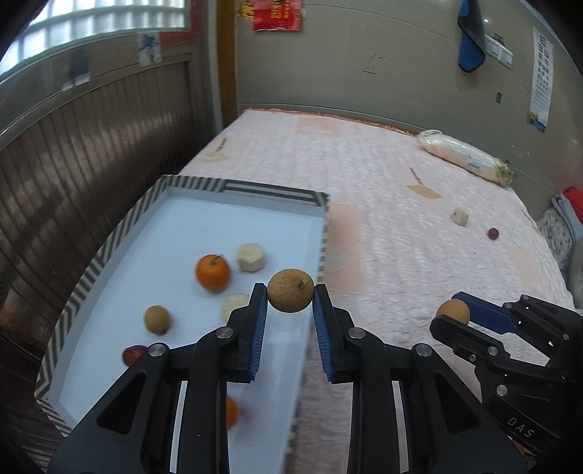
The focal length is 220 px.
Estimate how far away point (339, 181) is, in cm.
33.2
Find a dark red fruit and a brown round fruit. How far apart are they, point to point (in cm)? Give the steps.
Dark red fruit: at (130, 354), depth: about 12.8 cm
Brown round fruit: at (290, 288), depth: about 11.2 cm
Gap in the image plane: about 14.4 cm
Depth gap = 12.8 - 11.2 = 1.6 cm
Total distance = sqrt(gap in the image plane^2 + depth gap^2) = sqrt(14.4^2 + 1.6^2) = 14.5 cm
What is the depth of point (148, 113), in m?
0.367
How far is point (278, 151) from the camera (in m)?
0.392
